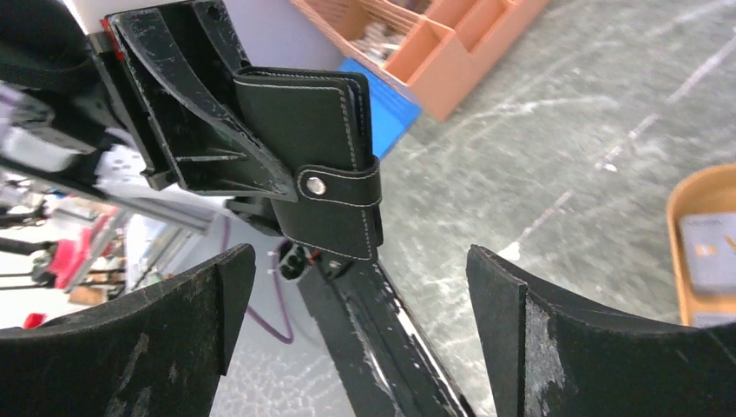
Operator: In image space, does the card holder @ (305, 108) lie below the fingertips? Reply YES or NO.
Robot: NO
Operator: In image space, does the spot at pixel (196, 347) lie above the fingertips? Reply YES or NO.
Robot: NO
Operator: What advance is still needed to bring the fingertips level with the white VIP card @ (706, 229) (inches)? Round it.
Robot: 4 in
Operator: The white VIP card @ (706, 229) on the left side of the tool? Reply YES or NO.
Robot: NO
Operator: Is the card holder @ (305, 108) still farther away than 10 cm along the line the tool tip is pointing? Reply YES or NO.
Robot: NO
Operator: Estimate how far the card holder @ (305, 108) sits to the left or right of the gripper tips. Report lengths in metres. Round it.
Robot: 0.03 m to the left
